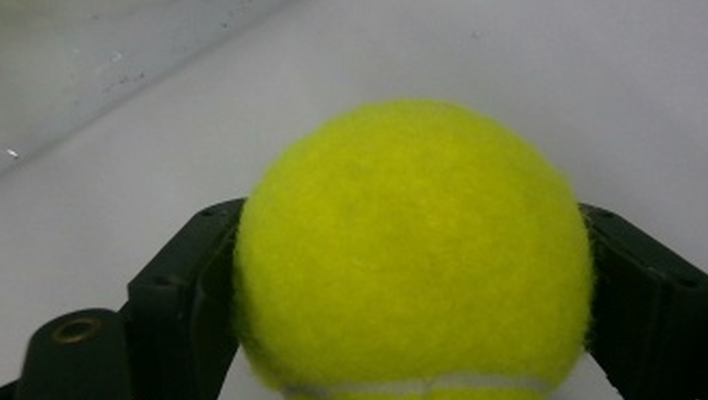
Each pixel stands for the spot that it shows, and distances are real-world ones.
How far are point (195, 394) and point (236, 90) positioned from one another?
108 mm

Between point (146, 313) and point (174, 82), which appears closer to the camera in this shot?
point (146, 313)

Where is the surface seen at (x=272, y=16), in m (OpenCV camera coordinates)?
(-0.028, -0.064, 0.163)

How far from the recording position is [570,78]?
0.147m

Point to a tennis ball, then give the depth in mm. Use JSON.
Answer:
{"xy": [413, 277], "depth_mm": 67}

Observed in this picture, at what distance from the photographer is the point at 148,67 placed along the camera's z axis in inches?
6.30

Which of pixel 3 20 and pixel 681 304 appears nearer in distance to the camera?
pixel 681 304

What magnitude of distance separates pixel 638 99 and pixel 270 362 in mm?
135

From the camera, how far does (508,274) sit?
0.224ft

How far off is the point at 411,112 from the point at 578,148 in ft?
0.268

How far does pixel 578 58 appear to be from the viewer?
149mm

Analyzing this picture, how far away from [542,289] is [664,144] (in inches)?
3.88

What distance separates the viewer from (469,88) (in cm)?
14.8

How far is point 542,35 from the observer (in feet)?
0.501

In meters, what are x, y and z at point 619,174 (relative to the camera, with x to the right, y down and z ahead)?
(0.079, -0.008, 0.135)

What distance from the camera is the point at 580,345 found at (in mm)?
77

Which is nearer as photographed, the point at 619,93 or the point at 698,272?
the point at 698,272

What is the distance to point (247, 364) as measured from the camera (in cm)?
12.7
